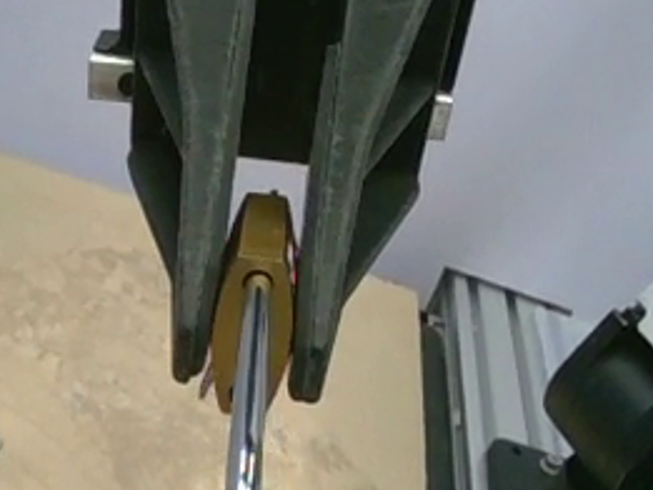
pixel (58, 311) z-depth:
63.7 centimeters.
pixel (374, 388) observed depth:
68.9 centimeters.
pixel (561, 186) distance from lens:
81.1 centimeters.
